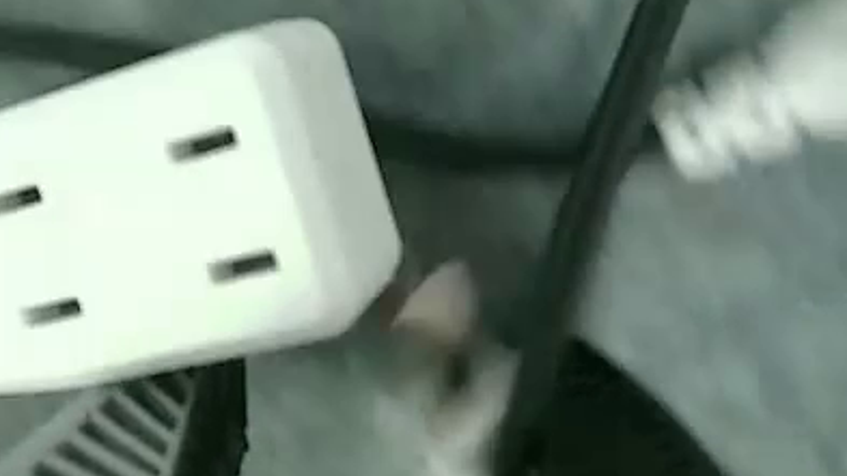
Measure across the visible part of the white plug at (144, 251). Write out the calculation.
True span ≈ 2.8 cm
Edges: (92, 80), (179, 364)
Apparent span = sqrt((179 - 92)^2 + (364 - 80)^2) = 297 px
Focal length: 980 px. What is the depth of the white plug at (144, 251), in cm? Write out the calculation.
Depth = focal length * true span / apparent span = 980 * 2.8 / 297 = 9.2 cm
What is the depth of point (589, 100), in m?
0.109
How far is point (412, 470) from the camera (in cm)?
12.0
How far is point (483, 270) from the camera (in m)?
0.115
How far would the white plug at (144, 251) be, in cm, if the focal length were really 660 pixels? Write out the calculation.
Depth = focal length * true span / apparent span = 660 * 2.8 / 297 = 6.2 cm
